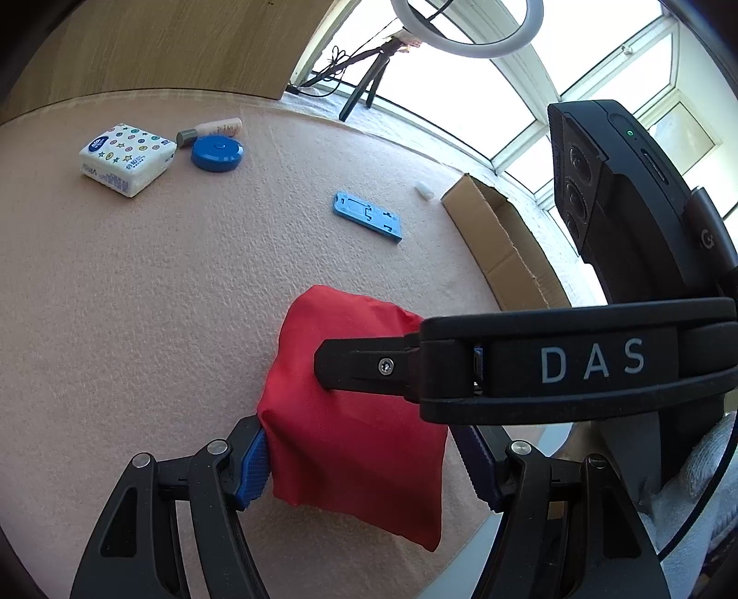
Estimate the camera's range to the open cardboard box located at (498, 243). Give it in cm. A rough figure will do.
34 cm
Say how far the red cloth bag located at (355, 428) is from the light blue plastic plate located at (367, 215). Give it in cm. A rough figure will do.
22 cm
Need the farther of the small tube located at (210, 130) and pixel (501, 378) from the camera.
The small tube located at (210, 130)
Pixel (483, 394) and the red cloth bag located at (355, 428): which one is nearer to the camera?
Pixel (483, 394)
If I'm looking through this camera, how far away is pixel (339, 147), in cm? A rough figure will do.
33 cm
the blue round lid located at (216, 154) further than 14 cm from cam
Yes
